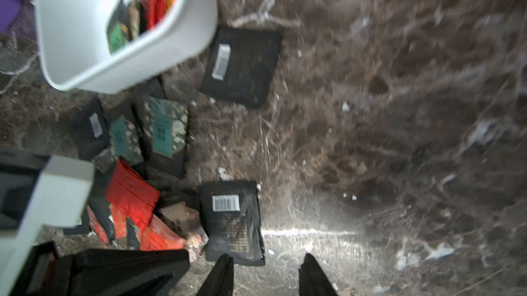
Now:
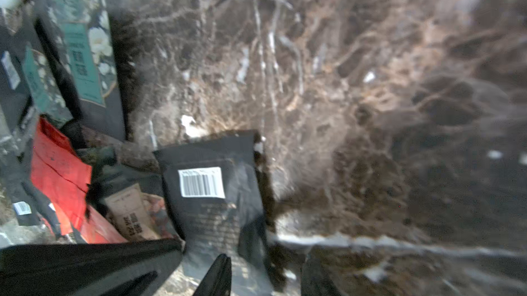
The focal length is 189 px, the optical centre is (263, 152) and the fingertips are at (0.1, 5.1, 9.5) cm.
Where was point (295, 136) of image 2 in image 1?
[275, 183]
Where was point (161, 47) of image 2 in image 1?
[211, 133]
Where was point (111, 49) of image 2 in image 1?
[184, 132]
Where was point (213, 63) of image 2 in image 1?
[239, 146]
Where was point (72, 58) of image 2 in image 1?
[157, 130]
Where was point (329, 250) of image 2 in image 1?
[290, 236]
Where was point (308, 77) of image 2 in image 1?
[281, 159]
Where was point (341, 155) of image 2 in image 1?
[294, 192]
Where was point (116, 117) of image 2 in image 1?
[178, 164]
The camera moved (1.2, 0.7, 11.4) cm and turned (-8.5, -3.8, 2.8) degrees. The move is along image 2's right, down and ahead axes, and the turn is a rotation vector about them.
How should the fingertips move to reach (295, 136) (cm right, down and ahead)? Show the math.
In image 1: (275, 183)
Lens distortion: small, but non-square pixels can throw off triangulation
Depth ≈ 8.9 cm
Right of the camera = (x - centre x) * depth / focal length = (295 - 263) * 8.9 / 189 = 1.5 cm
Down from the camera = (y - centre y) * depth / focal length = (136 - 152) * 8.9 / 189 = -0.8 cm
Offset = (right, down, depth) - fingertips = (1.5, -0.8, 8.9) - (0.1, 5.1, 9.5) = (1.4, -5.9, -0.6) cm
Between the fingers? no
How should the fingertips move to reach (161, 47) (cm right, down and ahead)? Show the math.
In image 1: (211, 133)
Lens distortion: small
Without the rotation = (211, 133) rotated by (8.5, 3.8, -2.8) degrees = (222, 107)
Parallax in x = 222 - 161 = 61 px
Pixels from centre = 222 - 263 = -41 px
Depth = (focal length * move right - pixels from centre * move ahead) / parallax = (189 * 1.2 - (-41) * 11.4) / 61 = (226.8 - (-467.4)) / 61 = 694.2 / 61 = 11.4 cm
Right of the camera ≈ -6.2 cm
Down from the camera ≈ -5.9 cm
Offset = (right, down, depth) - fingertips = (-6.2, -5.9, 11.4) - (0.1, 5.1, 9.5) = (-6.3, -11.0, 1.9) cm
Between the fingers? no
